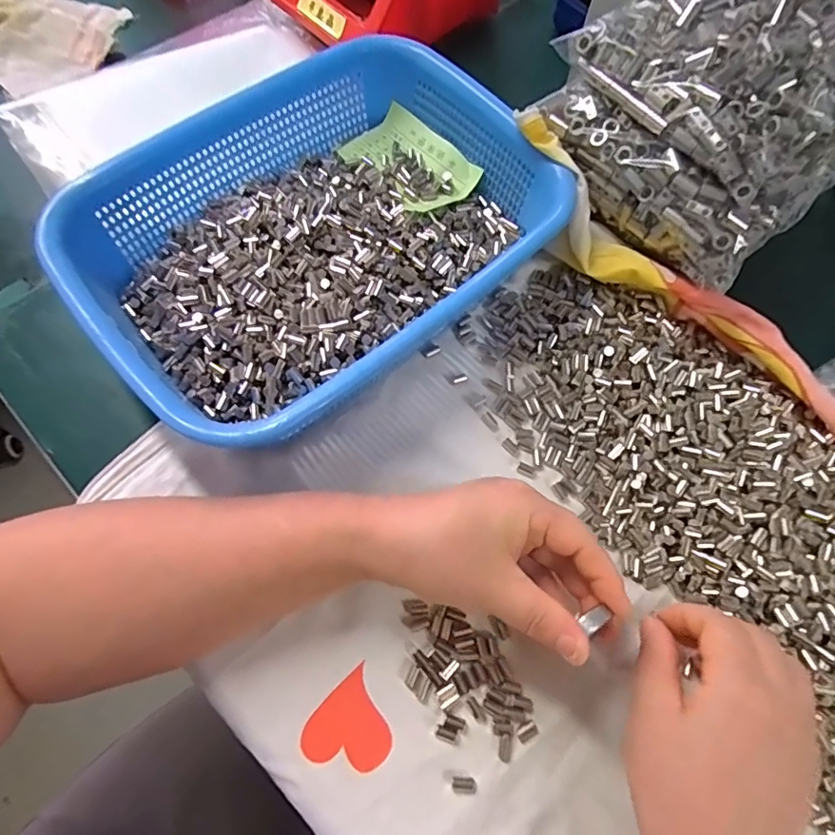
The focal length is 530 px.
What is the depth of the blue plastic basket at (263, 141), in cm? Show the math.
Opposite edges: (108, 362), (495, 95)
True size ~ 30.4 cm
Size in the image = sqrt((495 - 108)**2 + (362 - 95)**2) = 470 px
Depth = focal length * true size / size in the image = 530 * 30.4 / 470 = 34.3 cm
